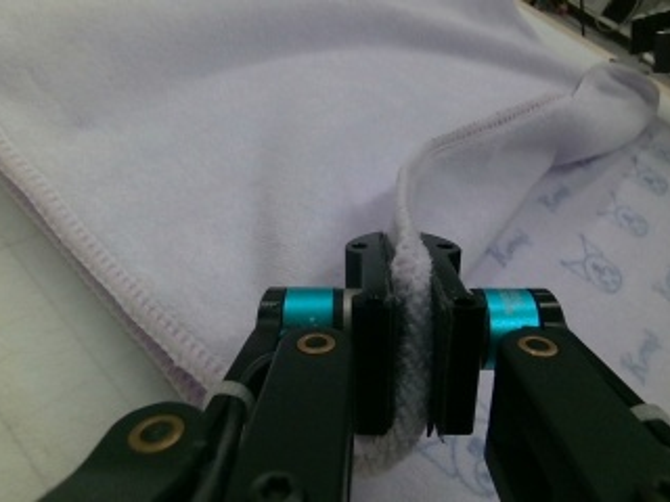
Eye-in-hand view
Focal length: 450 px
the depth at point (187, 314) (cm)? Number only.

10.0

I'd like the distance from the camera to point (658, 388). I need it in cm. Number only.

15.2

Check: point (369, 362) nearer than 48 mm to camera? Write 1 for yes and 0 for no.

0

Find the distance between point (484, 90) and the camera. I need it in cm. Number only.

26.1

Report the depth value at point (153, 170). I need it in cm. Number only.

14.6

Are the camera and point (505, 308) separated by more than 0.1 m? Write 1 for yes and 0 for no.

0

